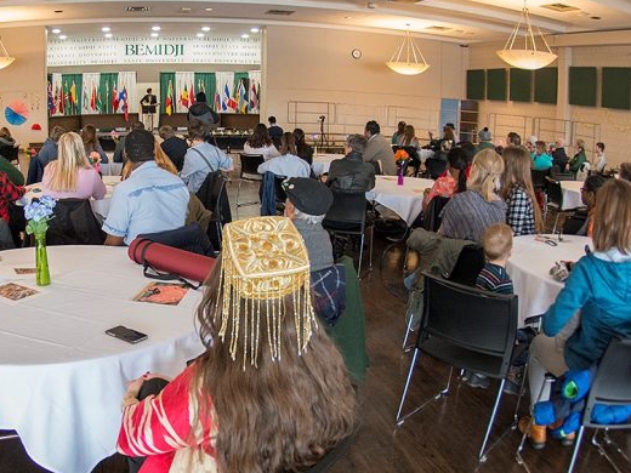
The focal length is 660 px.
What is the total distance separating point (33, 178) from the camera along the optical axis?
7.65m

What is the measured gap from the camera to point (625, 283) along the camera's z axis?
11.6 ft

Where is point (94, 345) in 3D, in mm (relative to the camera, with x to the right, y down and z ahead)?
(-915, 450, 2650)

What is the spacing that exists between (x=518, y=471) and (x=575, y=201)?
6534mm

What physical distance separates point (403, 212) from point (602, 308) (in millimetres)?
4204

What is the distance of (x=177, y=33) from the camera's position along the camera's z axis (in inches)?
695

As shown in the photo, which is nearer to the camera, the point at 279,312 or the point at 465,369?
the point at 279,312

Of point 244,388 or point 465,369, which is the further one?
point 465,369

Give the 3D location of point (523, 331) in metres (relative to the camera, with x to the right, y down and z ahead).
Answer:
(1.23, 0.57, 4.35)

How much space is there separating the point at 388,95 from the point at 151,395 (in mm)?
17844

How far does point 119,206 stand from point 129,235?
22cm

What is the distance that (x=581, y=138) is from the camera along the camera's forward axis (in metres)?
16.6

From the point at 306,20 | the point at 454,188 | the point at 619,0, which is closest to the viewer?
the point at 454,188

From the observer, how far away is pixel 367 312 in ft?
19.9

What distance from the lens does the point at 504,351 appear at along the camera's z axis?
3.68 m

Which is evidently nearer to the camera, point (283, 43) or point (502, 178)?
point (502, 178)

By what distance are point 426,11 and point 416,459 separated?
37.2 ft

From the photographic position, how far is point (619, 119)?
51.2ft

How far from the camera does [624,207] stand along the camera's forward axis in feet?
11.5

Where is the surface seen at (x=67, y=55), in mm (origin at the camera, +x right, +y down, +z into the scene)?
(-6872, -5048, 17361)

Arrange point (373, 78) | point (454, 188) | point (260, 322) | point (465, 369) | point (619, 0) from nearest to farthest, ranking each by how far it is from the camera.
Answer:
1. point (260, 322)
2. point (465, 369)
3. point (454, 188)
4. point (619, 0)
5. point (373, 78)

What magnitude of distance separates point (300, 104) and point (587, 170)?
306 inches

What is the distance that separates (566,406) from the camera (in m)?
3.44
